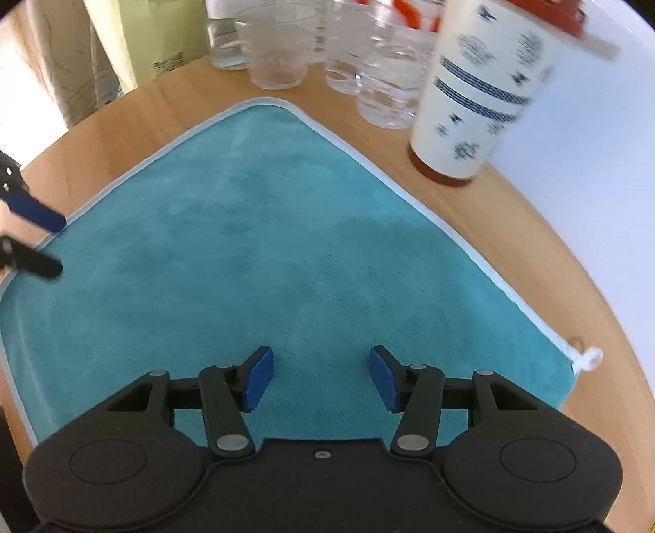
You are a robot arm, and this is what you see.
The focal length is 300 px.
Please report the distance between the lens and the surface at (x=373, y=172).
Approximately 235mm.

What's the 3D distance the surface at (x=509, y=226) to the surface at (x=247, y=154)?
Approximately 230mm.

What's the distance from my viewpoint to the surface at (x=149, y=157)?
Approximately 231mm.

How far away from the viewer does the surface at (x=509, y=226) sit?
Approximately 222mm.

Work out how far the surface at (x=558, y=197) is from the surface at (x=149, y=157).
Approximately 372mm.

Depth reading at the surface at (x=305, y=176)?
Approximately 229mm.

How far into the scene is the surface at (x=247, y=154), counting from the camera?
Approximately 236mm.

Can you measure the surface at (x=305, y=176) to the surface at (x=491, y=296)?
Approximately 167mm.

